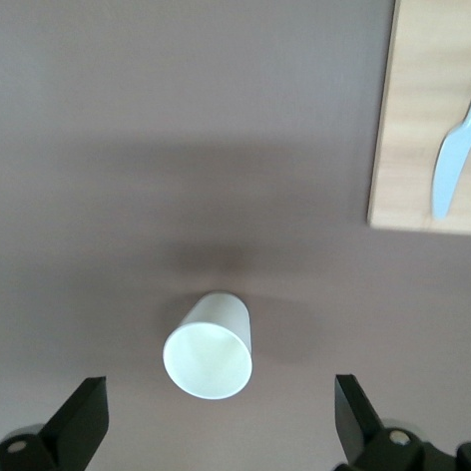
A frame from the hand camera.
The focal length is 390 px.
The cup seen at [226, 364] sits 34.0 centimeters from the camera.
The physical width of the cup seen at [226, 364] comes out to 7.2 centimeters.
